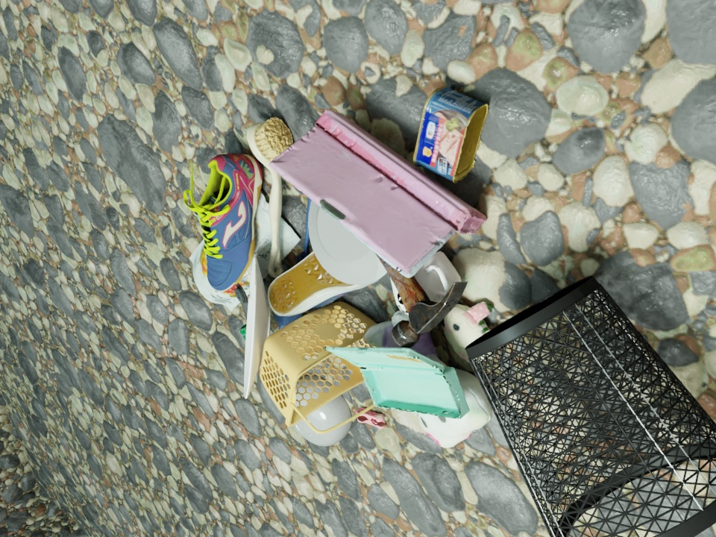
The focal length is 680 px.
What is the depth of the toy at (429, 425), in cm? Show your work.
Opposite edges: (393, 316), (470, 436)
Physical size ~ 20.6 cm
Size in the image = sqrt((470 - 393)**2 + (436 - 316)**2) = 143 px
Distance = focal length * physical size / size in the image = 680 * 20.6 / 143 = 98.0 cm
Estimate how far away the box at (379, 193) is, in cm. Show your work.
Opposite edges: (296, 141), (443, 245)
Physical size ~ 21.7 cm
Size in the image = sqrt((443 - 296)**2 + (245 - 141)**2) = 180 px
Distance = focal length * physical size / size in the image = 680 * 21.7 / 180 = 82.0 cm
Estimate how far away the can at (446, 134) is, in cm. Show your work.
Opposite edges: (460, 92), (438, 175)
Physical size ~ 10.0 cm
Size in the image = sqrt((460 - 438)**2 + (175 - 92)**2) = 86 px
Distance = focal length * physical size / size in the image = 680 * 10.0 / 86 = 79.1 cm
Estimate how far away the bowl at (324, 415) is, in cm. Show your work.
Opposite edges: (296, 389), (349, 430)
Physical size ~ 12.4 cm
Size in the image = sqrt((349 - 296)**2 + (430 - 389)**2) = 67 px
Distance = focal length * physical size / size in the image = 680 * 12.4 / 67 = 125.9 cm
